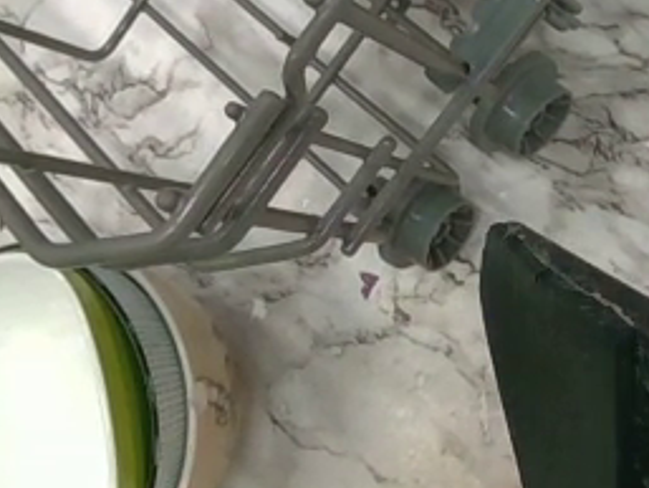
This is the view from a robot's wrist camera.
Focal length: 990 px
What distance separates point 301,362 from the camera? 36.9 centimetres.
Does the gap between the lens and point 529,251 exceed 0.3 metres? No.
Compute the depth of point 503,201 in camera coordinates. 33.9 centimetres.
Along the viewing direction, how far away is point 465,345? 34.2 centimetres.
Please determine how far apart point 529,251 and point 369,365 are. 23.0 centimetres.
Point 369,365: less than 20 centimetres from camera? No.
